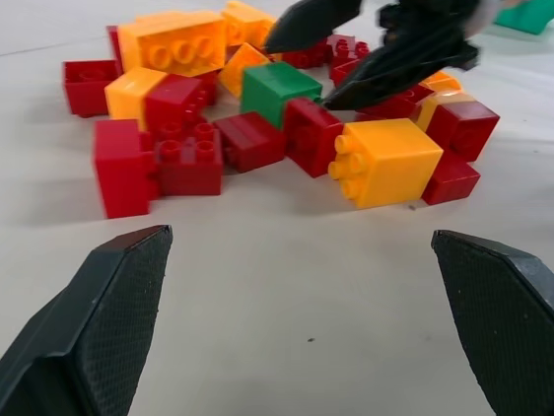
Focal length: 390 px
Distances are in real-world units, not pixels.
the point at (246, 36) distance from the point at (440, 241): 0.232 m
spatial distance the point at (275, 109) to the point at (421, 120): 0.087 m
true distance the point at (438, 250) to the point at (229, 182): 0.125 m
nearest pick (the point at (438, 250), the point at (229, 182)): the point at (438, 250)
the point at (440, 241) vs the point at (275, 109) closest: the point at (440, 241)
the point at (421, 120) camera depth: 0.230 m
